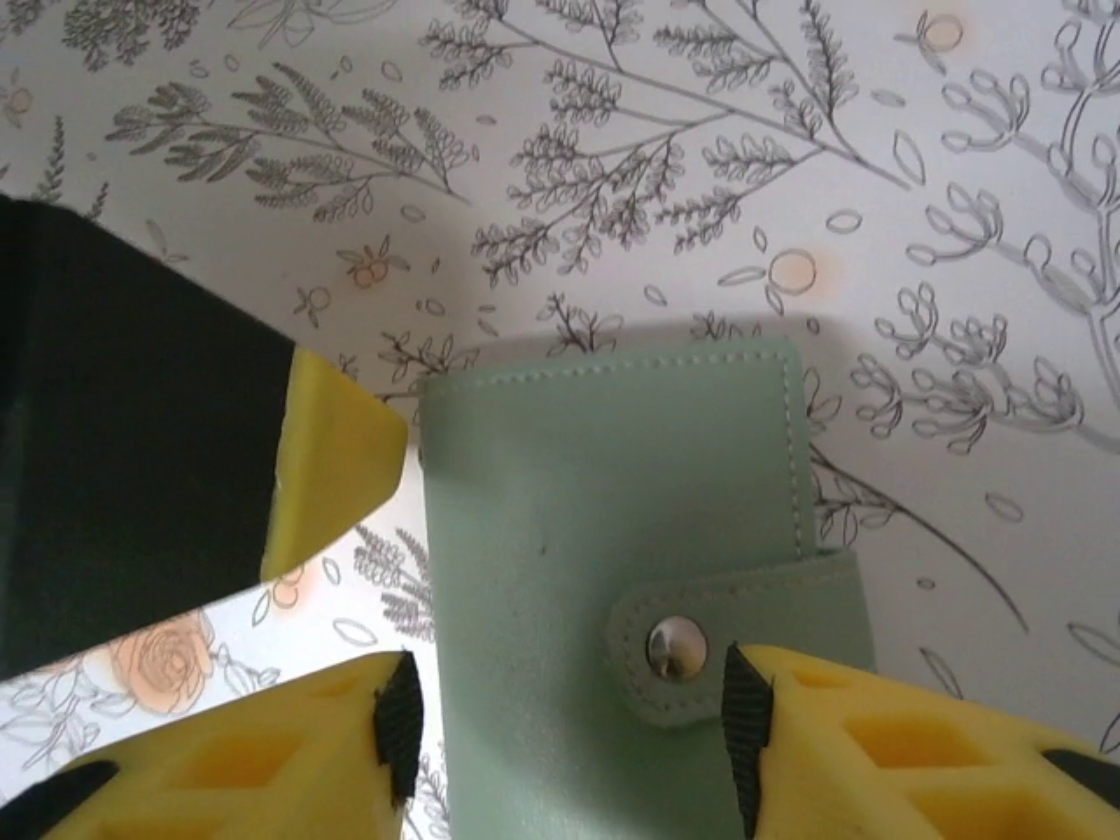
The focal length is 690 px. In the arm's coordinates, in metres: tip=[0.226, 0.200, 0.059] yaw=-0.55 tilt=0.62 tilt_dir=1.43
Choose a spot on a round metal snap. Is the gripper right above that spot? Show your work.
Round metal snap: at (674, 646)
Going straight down, the gripper lands at: (606, 649)
Error right in the picture ≈ 0.012 m
Error up in the picture ≈ 0.000 m
Picture right, in the arm's axes = (cos(yaw), sin(yaw)) = (cos(-0.55), sin(-0.55)) = (0.853, -0.523)
Picture up, in the arm's axes = (-sin(yaw), cos(yaw)) = (0.523, 0.853)
Move = error right * picture right + error up * picture up = 0.012 * (0.853, -0.523) + 0.000 * (0.523, 0.853) = (0.010, -0.006) m
New position = tip + move = (0.226, 0.200) + (0.010, -0.006) = (0.236, 0.194) m
Length of the move = sqrt(0.010^2 + (-0.006)^2) = 0.012 m
Lined up (within 0.02 m)? 0.012 < 0.02, so yes
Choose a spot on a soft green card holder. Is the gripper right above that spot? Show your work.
Soft green card holder: at (616, 494)
Going straight down, the gripper lands at: (606, 649)
Error right in the picture ≈ 0.002 m
Error up in the picture ≈ 0.026 m
Picture right, in the arm's axes = (cos(yaw), sin(yaw)) = (cos(-0.55), sin(-0.55)) = (0.853, -0.523)
Picture up, in the arm's axes = (-sin(yaw), cos(yaw)) = (0.523, 0.853)
Move = error right * picture right + error up * picture up = 0.002 * (0.853, -0.523) + 0.026 * (0.523, 0.853) = (0.015, 0.021) m
New position = tip + move = (0.226, 0.200) + (0.015, 0.021) = (0.241, 0.221) m
Length of the move = sqrt(0.015^2 + 0.021^2) = 0.026 m
Lined up (within 0.02 m)? 0.026 >= 0.02, so no
